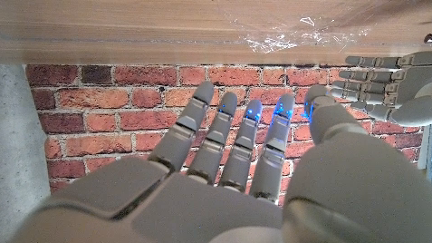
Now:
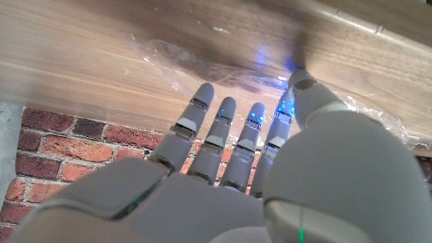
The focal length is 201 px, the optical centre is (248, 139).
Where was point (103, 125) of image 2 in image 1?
[109, 68]
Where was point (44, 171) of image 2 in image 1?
[71, 126]
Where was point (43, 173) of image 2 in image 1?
[71, 128]
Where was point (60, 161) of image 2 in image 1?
[81, 114]
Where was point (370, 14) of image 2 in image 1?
out of view
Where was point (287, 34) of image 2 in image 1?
out of view
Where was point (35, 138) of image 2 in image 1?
[48, 95]
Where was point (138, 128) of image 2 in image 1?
[145, 64]
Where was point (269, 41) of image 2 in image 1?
out of view
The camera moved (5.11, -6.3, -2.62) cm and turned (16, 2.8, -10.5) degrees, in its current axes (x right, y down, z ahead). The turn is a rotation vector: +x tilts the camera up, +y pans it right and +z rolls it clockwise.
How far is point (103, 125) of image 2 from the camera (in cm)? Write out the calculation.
Same point in image 1: (109, 68)
Lens distortion: small, but non-square pixels can throw off triangulation
Estimated depth ~ 69.3 cm
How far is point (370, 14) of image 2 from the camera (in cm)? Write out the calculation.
Same point in image 1: out of view, so can't triangulate
Estimated depth ~ 9.3 cm
